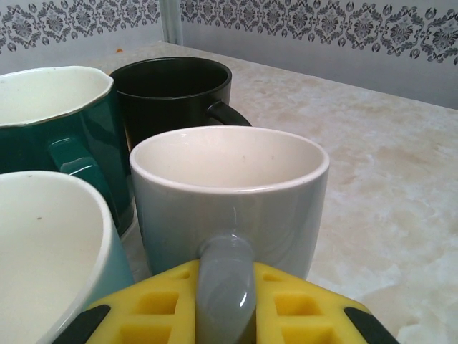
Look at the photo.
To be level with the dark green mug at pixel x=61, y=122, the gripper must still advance 0.058 metres.
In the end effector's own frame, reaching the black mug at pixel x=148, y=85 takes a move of 0.065 metres left, 0.036 metres up and 0.171 metres forward.
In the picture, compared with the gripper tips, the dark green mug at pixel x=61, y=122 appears higher.
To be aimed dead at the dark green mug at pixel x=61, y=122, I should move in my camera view up.
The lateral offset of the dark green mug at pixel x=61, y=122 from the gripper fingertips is 0.077 metres left.
